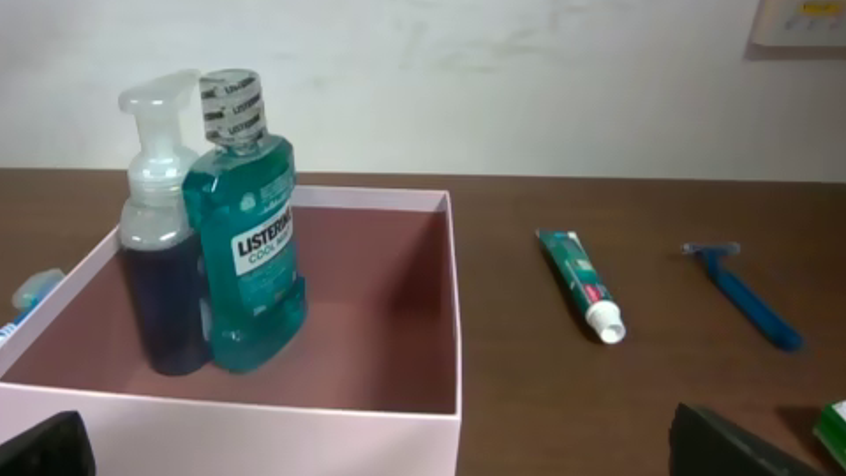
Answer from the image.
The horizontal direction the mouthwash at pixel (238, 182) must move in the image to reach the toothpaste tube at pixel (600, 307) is right.
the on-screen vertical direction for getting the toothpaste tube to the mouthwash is up
